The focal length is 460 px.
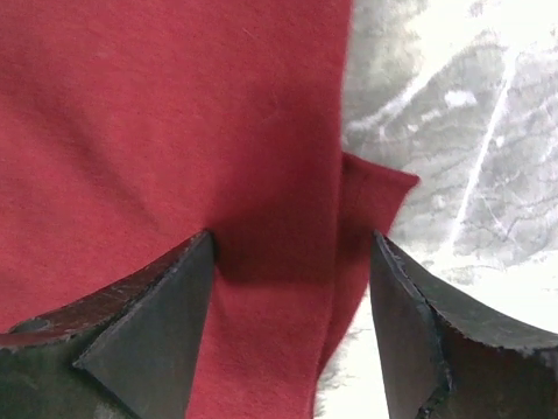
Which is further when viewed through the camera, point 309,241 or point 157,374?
point 309,241

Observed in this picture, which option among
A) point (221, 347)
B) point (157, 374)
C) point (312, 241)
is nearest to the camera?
point (157, 374)

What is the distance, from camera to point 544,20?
11.8 centimetres

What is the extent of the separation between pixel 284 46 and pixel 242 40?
0.012m

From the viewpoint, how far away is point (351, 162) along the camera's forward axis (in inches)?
5.70

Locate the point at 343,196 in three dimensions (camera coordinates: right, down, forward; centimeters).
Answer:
(2.1, -0.4, 15.0)

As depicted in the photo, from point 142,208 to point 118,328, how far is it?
3.31 inches

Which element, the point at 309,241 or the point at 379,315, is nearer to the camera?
the point at 379,315

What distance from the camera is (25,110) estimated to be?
0.148 meters

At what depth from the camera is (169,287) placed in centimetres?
10.7

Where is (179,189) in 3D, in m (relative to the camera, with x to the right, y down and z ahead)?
(-0.033, -0.007, 0.153)

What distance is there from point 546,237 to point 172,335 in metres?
0.121

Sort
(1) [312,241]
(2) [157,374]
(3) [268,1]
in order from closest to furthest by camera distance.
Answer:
(2) [157,374], (3) [268,1], (1) [312,241]

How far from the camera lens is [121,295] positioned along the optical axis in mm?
95

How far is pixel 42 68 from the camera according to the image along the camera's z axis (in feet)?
0.464

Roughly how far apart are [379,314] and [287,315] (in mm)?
47

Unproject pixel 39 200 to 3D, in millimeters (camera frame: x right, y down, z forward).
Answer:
(-82, -3, 161)

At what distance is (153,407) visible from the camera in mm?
97

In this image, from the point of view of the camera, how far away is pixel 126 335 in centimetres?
8.3

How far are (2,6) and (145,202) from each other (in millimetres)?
71

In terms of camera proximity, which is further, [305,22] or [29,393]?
[305,22]

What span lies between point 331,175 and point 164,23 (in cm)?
6.7

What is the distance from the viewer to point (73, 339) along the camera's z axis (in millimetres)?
68
